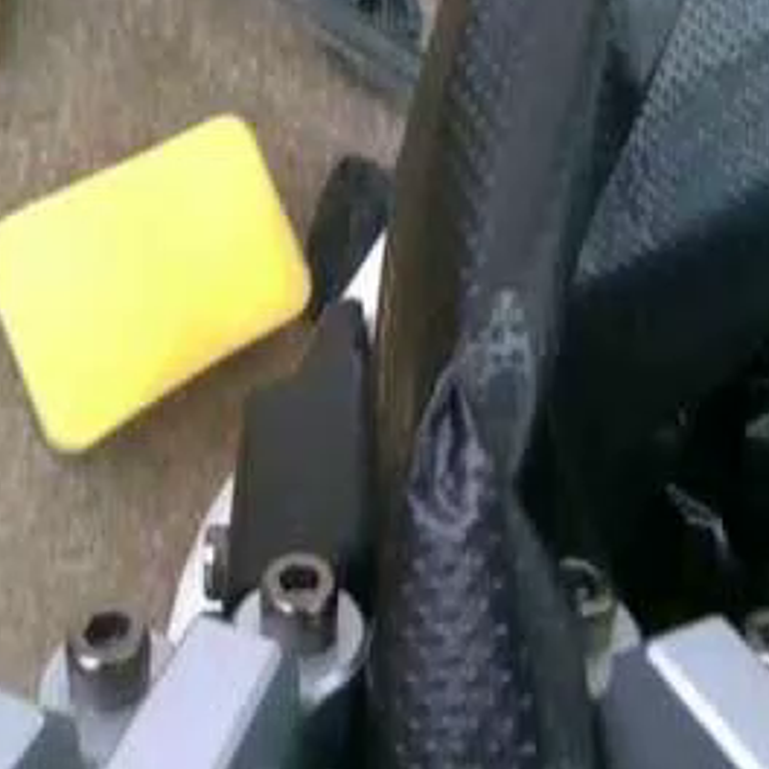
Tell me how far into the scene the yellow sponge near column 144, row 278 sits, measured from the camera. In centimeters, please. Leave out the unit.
35.7
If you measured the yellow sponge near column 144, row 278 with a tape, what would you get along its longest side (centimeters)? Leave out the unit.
11.5
